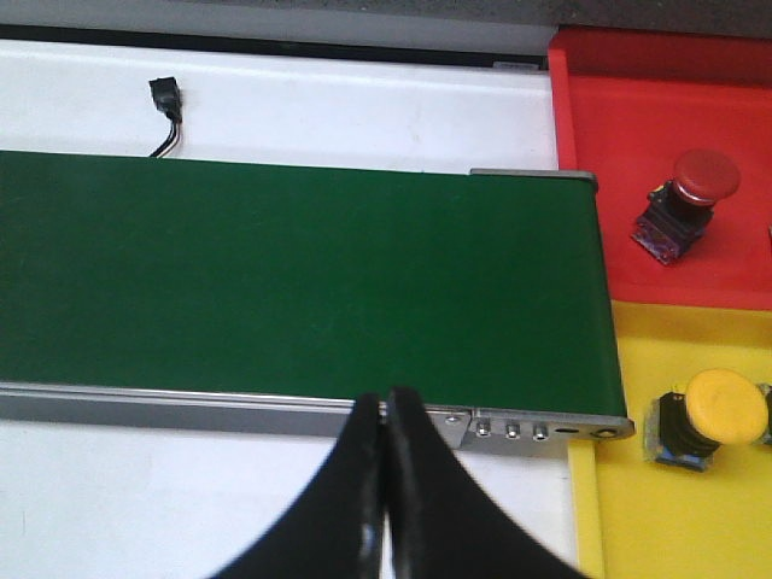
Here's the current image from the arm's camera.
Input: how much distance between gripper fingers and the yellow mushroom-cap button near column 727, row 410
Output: roughly 9.3in
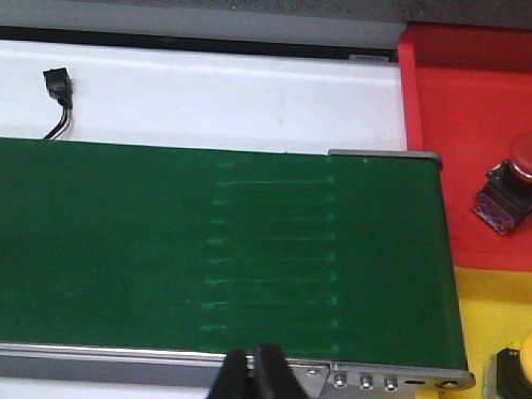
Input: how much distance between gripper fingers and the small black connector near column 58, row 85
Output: roughly 17.2in
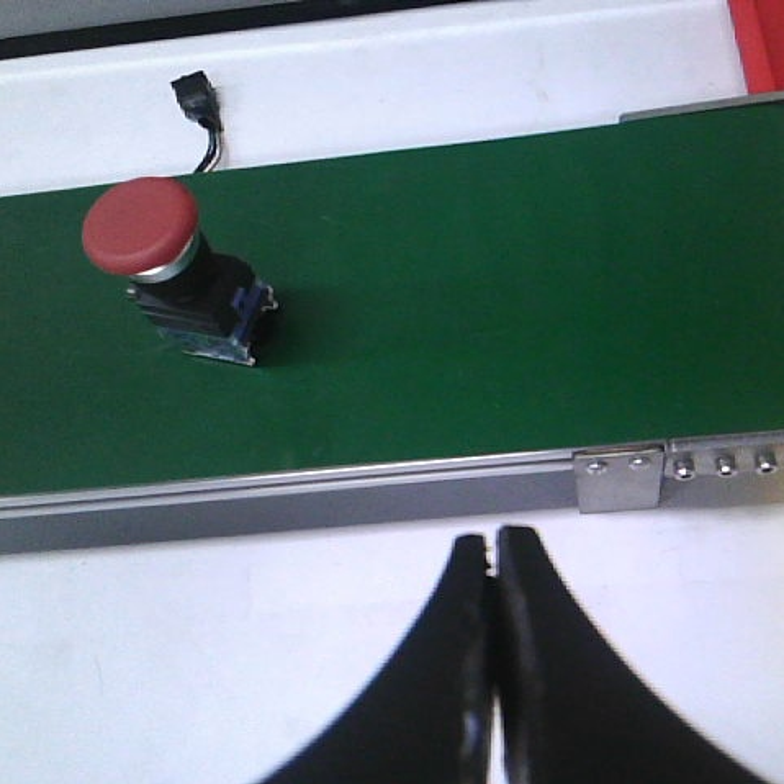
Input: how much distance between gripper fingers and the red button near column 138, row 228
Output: roughly 7.9in
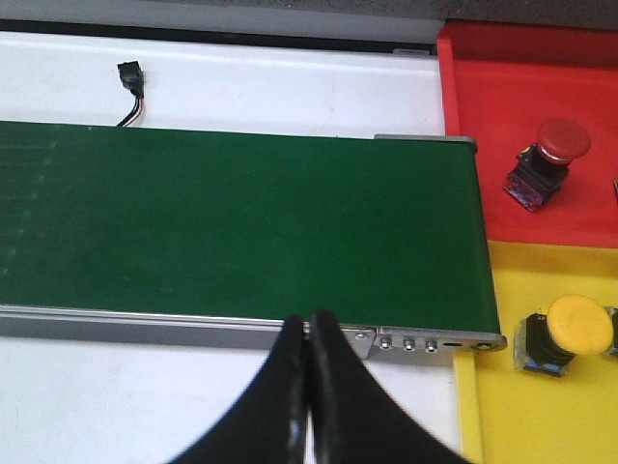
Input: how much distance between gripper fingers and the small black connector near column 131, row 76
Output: roughly 17.2in
